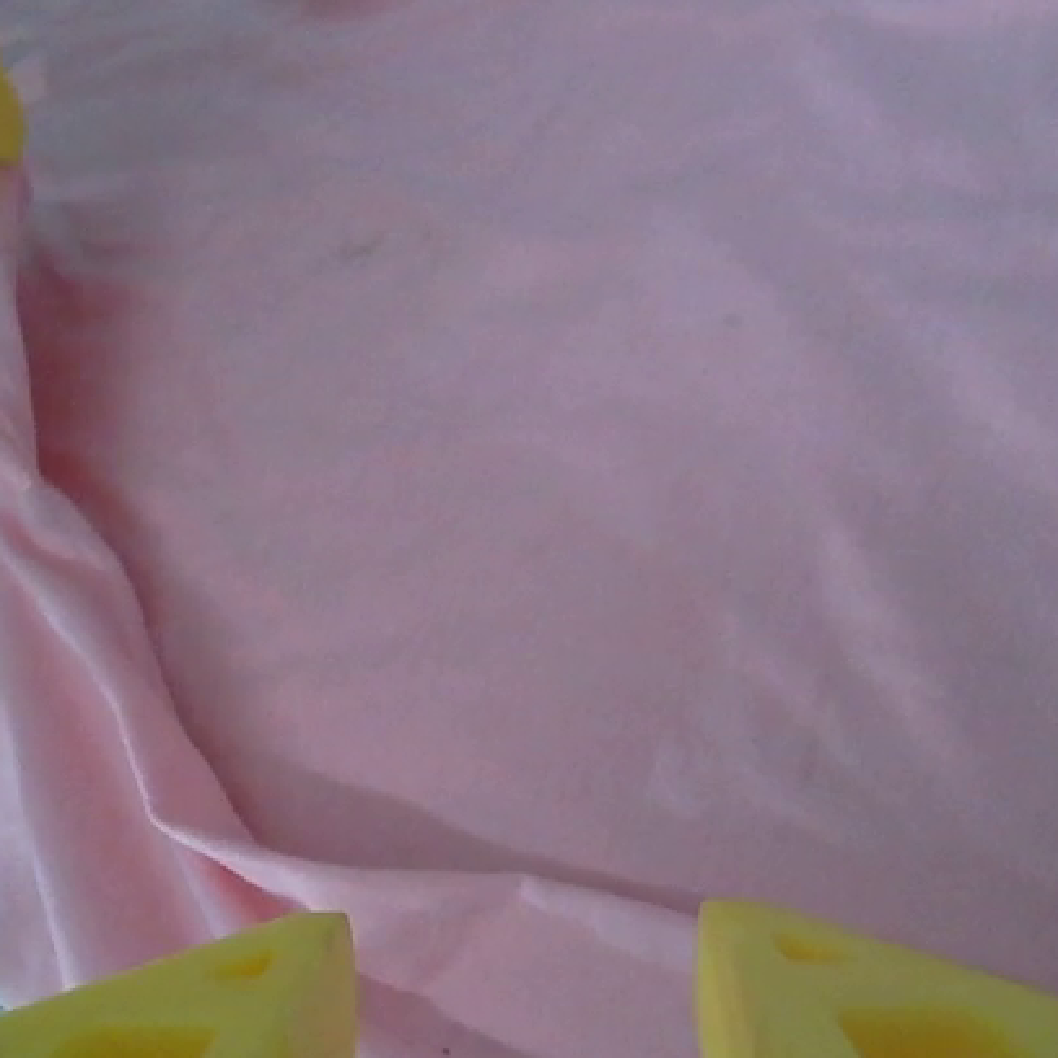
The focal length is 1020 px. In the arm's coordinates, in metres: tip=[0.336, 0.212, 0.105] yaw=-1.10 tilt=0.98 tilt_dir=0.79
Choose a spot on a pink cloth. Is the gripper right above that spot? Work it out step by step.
Pink cloth: at (530, 452)
Where the gripper would land: (749, 1004)
Gap right in the image ≈ -0.033 m
Gap up in the image ≈ 0.112 m
Image right, in the arm's axes = (cos(yaw), sin(yaw)) = (cos(-1.10), sin(-1.10)) = (0.454, -0.891)
Image up, in the arm's axes = (-sin(yaw), cos(yaw)) = (0.891, 0.454)
Move = gap right × image right + gap up × image up = -0.033 × (0.454, -0.891) + 0.112 × (0.891, 0.454) = (0.085, 0.080) m
New position = tip + move = (0.336, 0.212) + (0.085, 0.080) = (0.421, 0.292) m
Distance to move = √(0.085² + 0.080²) = 0.117 m
Lined up (within 0.02 m)? 0.117 ≥ 0.02, so no
